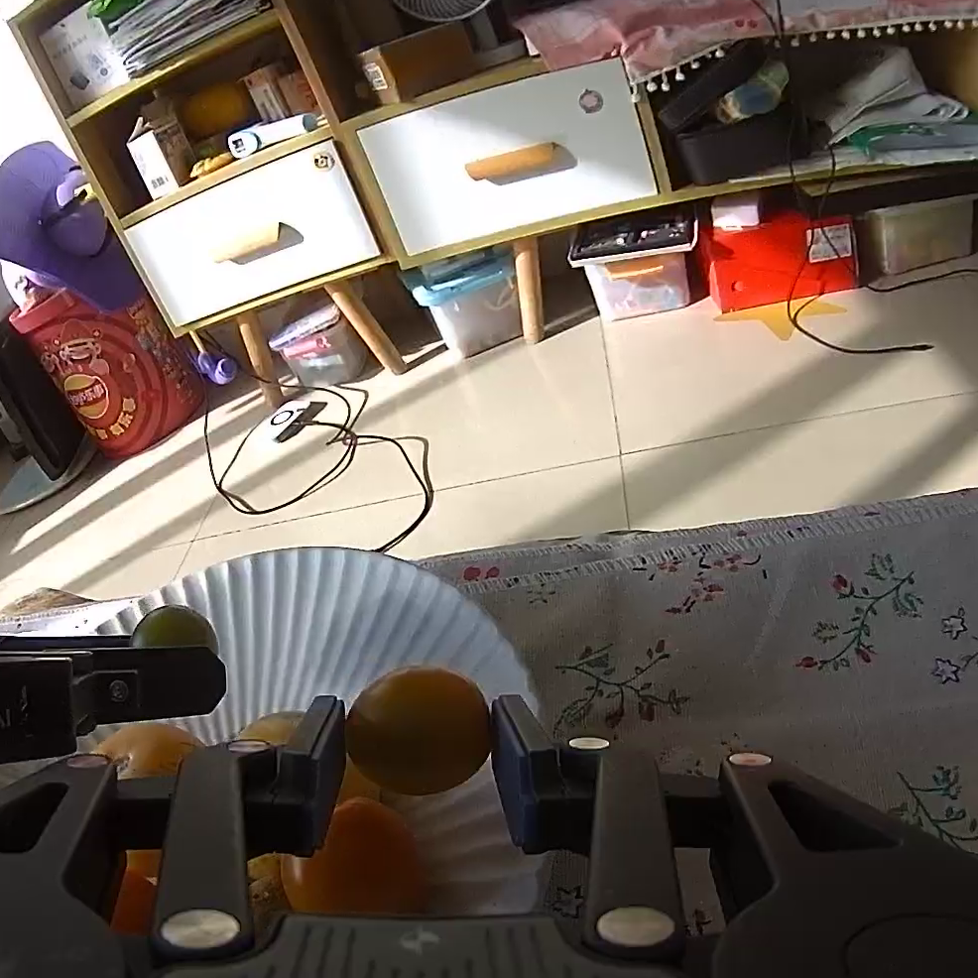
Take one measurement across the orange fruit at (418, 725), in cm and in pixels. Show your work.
True span ≈ 2.5 cm
Edge pixels: (418, 667), (418, 795)
Span in pixels = 795 - 667 = 128 px
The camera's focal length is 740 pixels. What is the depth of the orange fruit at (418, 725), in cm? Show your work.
Depth = focal length × true span / span in pixels = 740 × 2.5 / 128 = 14.5 cm
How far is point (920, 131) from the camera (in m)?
0.68
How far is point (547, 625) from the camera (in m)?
0.24
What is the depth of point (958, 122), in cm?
65.5
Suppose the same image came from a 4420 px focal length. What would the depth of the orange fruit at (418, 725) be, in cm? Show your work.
Depth = focal length × true span / span in pixels = 4420 × 2.5 / 128 = 86.3 cm
